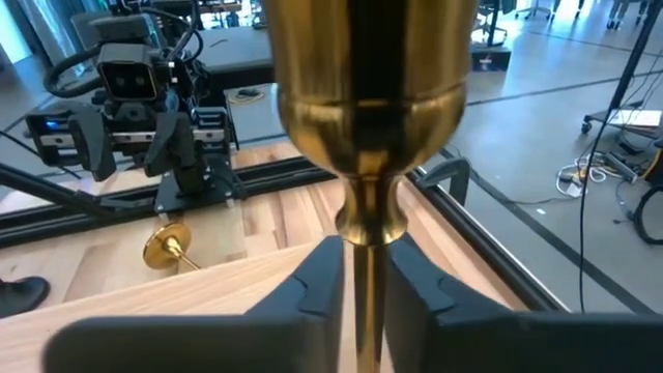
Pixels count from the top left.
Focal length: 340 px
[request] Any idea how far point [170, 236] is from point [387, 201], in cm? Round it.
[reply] 42 centimetres
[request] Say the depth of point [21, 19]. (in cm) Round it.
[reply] 417 centimetres
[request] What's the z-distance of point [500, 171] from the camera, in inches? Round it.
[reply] 91 inches
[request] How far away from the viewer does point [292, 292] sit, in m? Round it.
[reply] 0.07 metres
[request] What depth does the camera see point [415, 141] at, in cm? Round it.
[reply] 6 centimetres
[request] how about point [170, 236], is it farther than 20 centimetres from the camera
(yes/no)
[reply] yes
